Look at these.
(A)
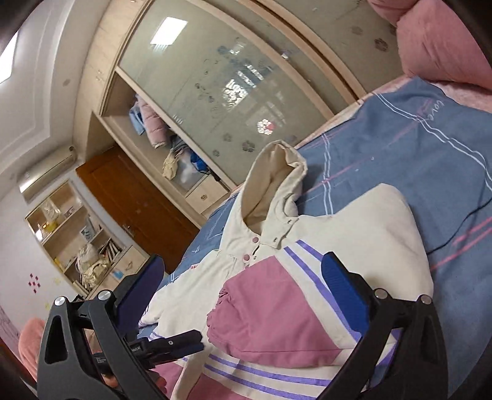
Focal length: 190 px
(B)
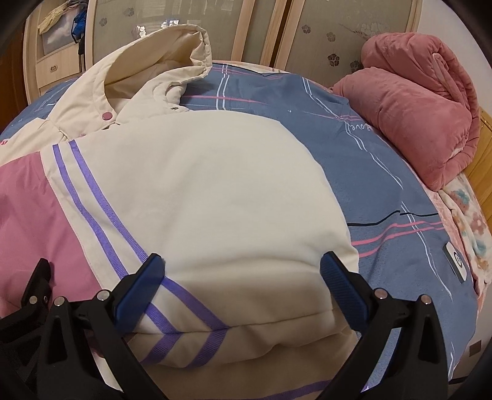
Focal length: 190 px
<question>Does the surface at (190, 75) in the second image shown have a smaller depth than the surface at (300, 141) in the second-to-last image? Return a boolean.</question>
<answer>True</answer>
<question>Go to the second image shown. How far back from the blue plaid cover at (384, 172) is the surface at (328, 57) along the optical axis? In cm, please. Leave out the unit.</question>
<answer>43</answer>
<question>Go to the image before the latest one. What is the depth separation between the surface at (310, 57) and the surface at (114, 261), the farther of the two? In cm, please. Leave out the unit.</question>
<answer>74</answer>
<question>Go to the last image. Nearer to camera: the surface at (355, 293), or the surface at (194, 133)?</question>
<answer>surface at (355, 293)</answer>
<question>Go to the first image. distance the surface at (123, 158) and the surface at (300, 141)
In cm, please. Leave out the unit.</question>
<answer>236</answer>
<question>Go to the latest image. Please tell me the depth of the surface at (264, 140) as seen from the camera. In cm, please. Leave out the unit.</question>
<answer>15</answer>
